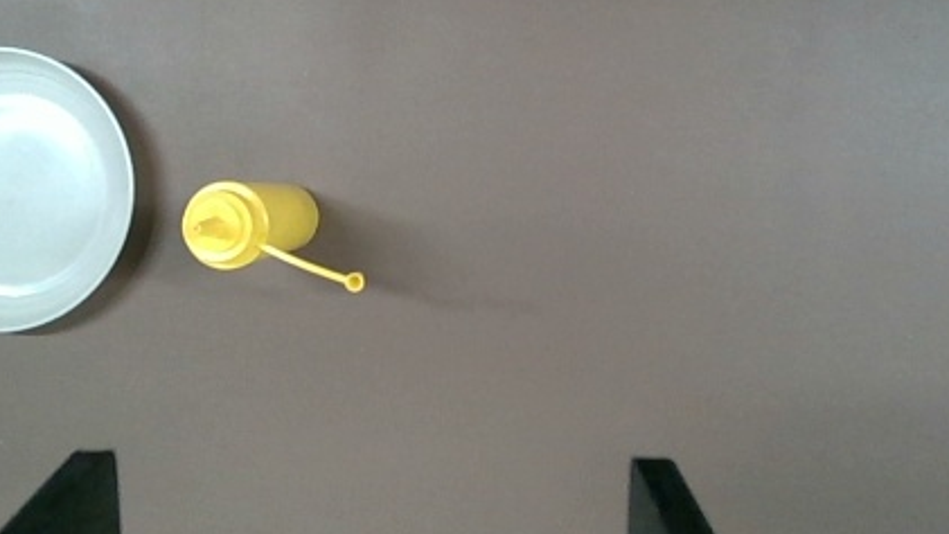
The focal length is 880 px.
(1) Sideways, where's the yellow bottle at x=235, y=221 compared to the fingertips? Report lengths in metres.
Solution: Probably 0.095 metres to the left.
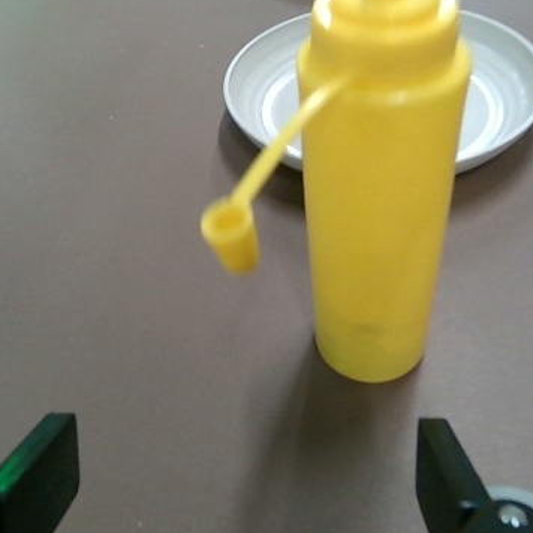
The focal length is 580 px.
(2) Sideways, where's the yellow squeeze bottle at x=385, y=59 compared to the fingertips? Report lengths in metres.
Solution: Probably 0.033 metres to the right.
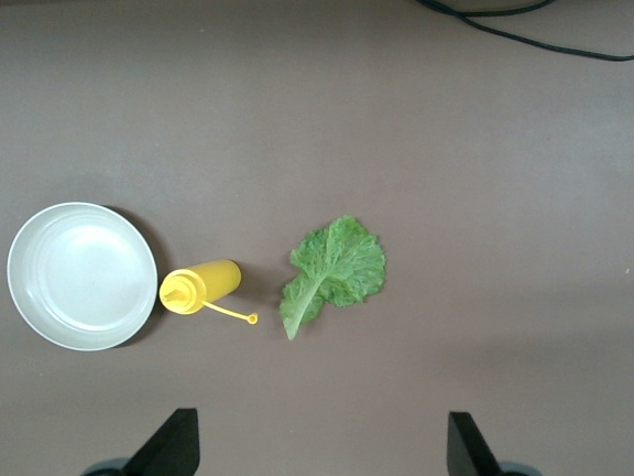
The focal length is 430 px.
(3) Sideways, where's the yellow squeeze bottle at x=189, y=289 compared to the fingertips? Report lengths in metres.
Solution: Probably 0.155 metres to the left.
